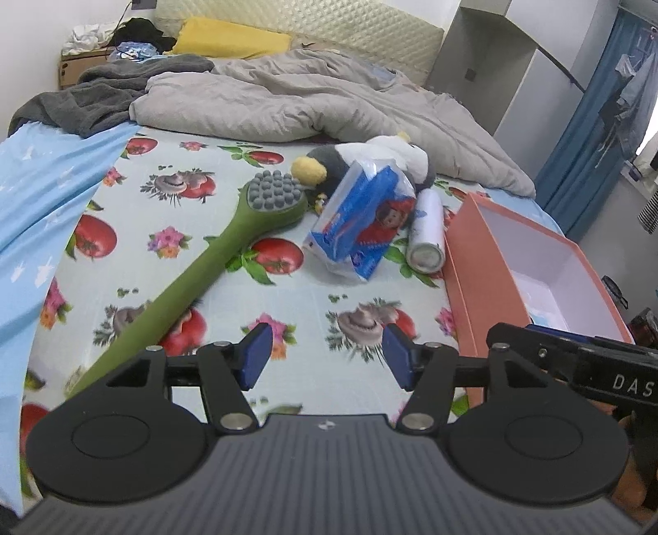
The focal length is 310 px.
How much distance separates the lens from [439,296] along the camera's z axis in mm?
439

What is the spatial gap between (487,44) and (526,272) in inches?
81.77

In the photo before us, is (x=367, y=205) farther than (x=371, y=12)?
No

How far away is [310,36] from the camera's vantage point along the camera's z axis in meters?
1.488

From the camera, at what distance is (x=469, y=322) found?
14.33 inches

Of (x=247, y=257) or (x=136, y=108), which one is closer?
(x=247, y=257)

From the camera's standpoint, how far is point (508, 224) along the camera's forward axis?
1.580 ft

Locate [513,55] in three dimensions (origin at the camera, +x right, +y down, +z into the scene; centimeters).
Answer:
(125.9, -138.0, 145.3)

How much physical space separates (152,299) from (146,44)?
5.275ft

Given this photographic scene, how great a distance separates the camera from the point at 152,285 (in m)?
0.308

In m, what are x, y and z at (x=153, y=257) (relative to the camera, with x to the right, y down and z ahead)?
(-0.213, -0.002, 0.334)

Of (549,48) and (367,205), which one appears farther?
(549,48)

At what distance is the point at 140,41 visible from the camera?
3.630 ft

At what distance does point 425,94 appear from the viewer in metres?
1.142

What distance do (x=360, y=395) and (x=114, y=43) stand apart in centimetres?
188.1

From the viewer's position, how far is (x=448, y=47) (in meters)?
1.650

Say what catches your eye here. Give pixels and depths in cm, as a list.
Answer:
- dark blanket [103,99]: 55.1 cm
- yellow pillow [230,41]: 125.5 cm
- white spray can [428,235]: 44.9 cm
- blue tissue pack [362,222]: 36.1 cm
- salmon box [481,272]: 37.0 cm
- long green massage brush [214,264]: 33.6 cm

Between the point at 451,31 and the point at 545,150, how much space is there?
1.189m
